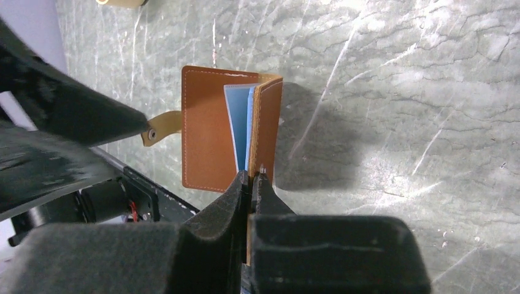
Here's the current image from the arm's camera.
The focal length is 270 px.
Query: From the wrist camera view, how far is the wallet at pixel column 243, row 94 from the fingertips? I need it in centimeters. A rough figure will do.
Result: 5
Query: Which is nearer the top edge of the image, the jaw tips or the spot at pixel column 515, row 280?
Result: the jaw tips
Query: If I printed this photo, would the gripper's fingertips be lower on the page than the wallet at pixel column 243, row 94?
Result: yes
